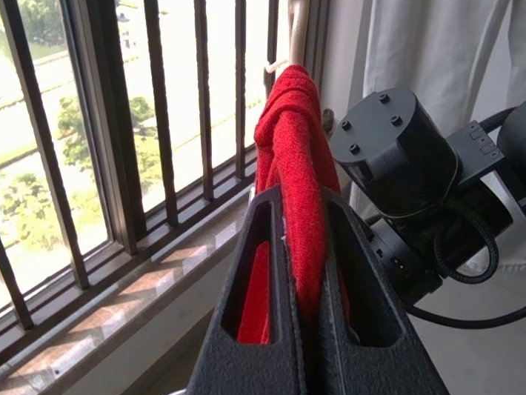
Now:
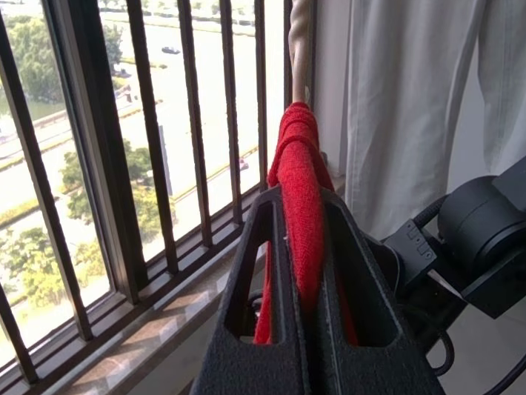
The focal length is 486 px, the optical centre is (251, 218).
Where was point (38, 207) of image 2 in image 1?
[35, 151]
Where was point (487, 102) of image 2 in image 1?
[515, 65]
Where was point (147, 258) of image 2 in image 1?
[146, 208]
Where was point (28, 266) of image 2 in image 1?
[21, 211]
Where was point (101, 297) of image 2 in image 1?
[98, 246]
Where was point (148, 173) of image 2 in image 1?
[145, 123]
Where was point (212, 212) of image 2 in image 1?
[214, 165]
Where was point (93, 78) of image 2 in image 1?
[98, 18]
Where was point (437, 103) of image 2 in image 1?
[461, 62]
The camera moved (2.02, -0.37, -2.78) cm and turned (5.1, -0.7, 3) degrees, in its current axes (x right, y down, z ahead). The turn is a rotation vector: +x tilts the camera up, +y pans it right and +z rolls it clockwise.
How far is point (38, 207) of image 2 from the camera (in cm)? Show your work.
In image 1: (35, 151)
Lens distortion: small
With the camera's turn undone = (35, 151) rotated by (-5.1, 0.7, -3) degrees = (42, 206)
Shift in x = 42 - 38 = 4 px, too small to triangulate
Depth by eye ≈ 86.8 cm
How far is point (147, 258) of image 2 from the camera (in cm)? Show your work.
In image 1: (146, 208)
Lens distortion: small
With the camera's turn undone = (146, 208) rotated by (-5.1, 0.7, -3) degrees = (153, 257)
Shift in x = 153 - 147 = 6 px, too small to triangulate
Depth by eye ≈ 114.4 cm
